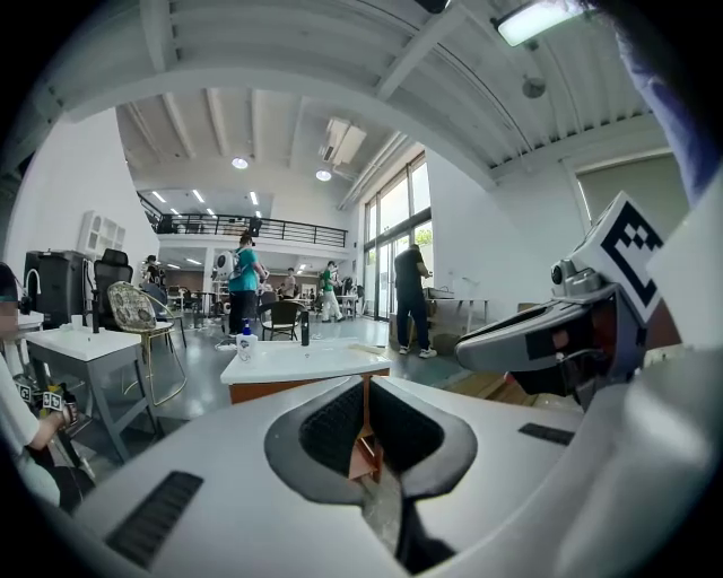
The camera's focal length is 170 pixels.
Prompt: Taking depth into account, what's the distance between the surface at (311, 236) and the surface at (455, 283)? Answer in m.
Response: 5.71 metres.

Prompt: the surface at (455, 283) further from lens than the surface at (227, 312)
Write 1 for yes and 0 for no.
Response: 0

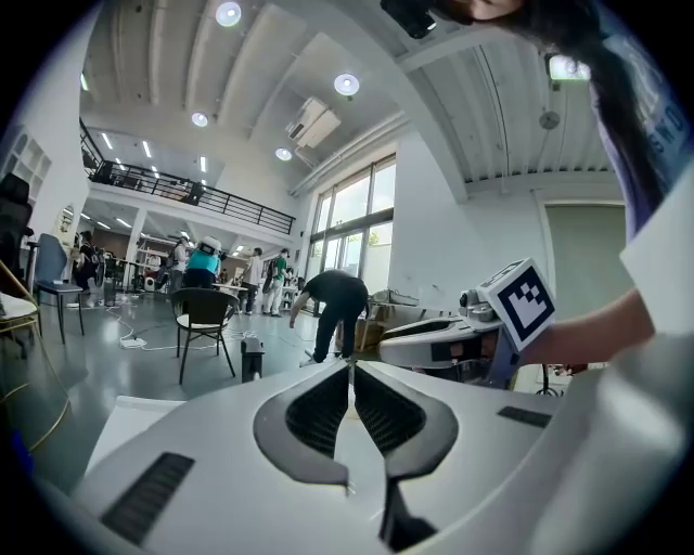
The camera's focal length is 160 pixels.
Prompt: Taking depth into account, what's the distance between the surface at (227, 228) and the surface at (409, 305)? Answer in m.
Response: 5.61 metres.

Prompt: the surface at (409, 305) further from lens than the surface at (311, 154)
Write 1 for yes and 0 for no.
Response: 0

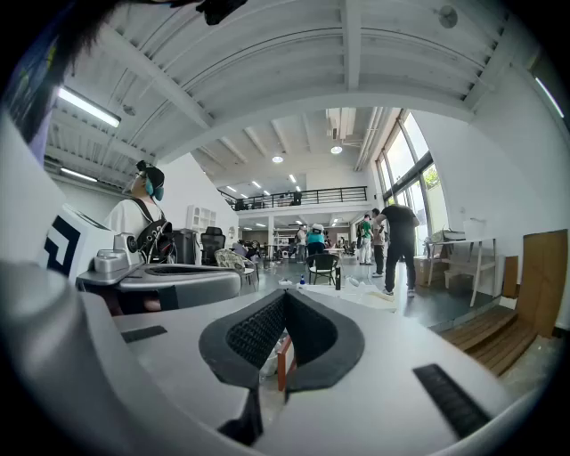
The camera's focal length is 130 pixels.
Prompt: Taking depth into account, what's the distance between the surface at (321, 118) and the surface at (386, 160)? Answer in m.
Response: 3.00 metres.

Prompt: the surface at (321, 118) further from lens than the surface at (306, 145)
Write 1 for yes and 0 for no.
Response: 0

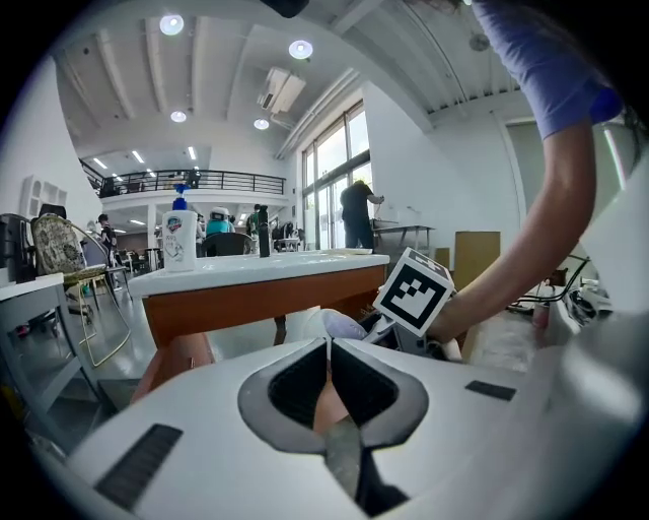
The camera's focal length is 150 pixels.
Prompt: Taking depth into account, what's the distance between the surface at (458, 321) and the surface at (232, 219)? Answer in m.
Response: 3.45 metres.

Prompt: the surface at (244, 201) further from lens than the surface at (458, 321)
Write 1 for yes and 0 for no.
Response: 1

